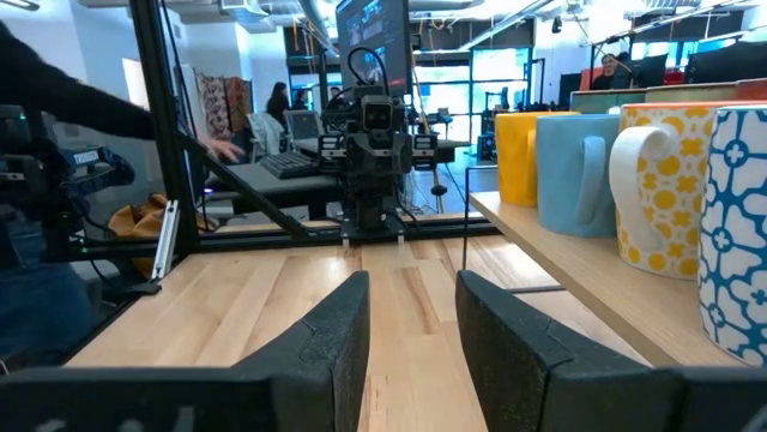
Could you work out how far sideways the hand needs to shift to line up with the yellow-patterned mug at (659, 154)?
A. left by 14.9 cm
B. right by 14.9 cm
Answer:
B. right by 14.9 cm
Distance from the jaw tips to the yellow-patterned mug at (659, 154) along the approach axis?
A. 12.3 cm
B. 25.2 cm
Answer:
A. 12.3 cm
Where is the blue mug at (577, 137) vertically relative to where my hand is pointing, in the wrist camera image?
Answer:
up by 1.1 cm
